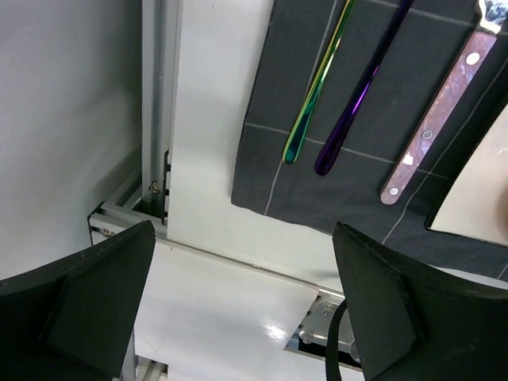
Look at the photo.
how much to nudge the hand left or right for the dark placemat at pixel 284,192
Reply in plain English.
Laterally, the dark placemat at pixel 284,192 lies away from the gripper tips by 2.9cm to the right.
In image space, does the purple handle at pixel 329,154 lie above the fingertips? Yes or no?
Yes.
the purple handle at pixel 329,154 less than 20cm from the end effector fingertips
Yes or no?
Yes
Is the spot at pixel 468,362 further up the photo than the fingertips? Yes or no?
No.
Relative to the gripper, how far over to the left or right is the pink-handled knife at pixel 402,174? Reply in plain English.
For the fingers to line up with the pink-handled knife at pixel 402,174, the hand should shift 10.7cm to the right.
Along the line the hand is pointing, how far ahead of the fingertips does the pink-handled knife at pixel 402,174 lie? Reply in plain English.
The fingertips would come level with the pink-handled knife at pixel 402,174 after a forward move of 6.2cm.
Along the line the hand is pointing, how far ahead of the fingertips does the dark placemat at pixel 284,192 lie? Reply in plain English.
Looking down the gripper's axis, the fingertips are behind the dark placemat at pixel 284,192 by 7.3cm.
